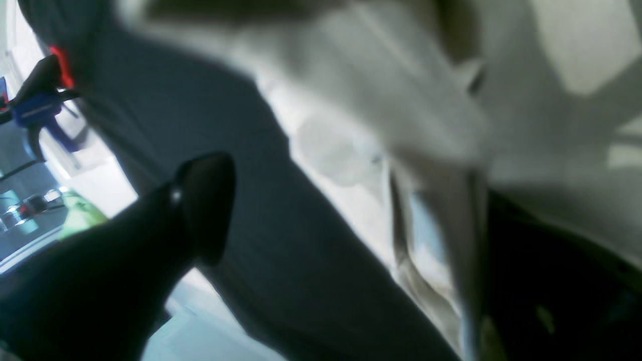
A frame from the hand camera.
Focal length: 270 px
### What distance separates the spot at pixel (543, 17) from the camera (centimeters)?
~9.9 cm.

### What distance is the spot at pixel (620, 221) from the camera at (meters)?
~0.116 m.

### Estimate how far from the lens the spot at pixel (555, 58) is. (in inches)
~4.0 in.

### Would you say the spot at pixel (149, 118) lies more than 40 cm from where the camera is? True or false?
False.

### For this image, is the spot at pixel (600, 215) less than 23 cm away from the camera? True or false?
True.

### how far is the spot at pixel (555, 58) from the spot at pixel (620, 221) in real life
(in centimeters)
~7.7 cm.

